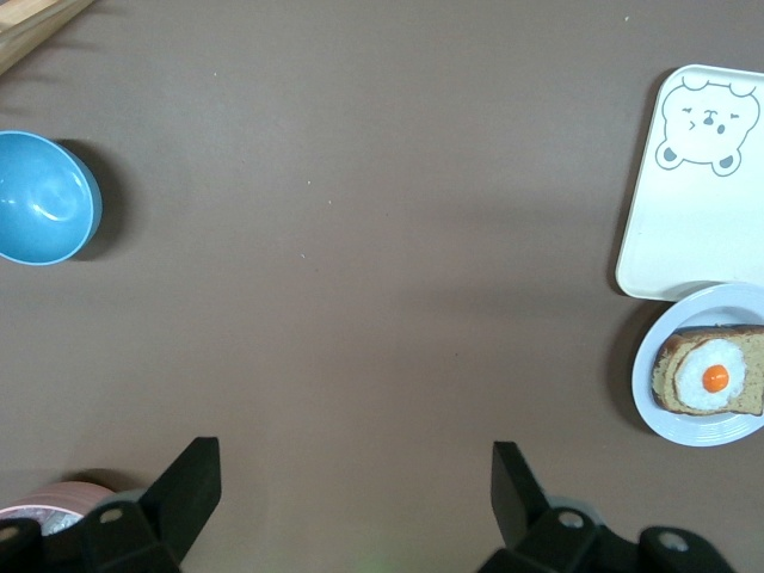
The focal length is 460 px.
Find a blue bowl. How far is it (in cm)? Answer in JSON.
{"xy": [51, 208], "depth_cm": 51.1}
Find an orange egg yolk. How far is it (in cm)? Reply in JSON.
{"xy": [714, 376], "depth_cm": 55.6}
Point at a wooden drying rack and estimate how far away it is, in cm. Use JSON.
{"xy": [30, 23], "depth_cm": 45.6}
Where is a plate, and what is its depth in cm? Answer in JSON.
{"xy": [722, 303], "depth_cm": 55.8}
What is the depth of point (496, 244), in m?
0.556
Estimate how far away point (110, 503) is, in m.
0.111
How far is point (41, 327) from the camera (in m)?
0.558
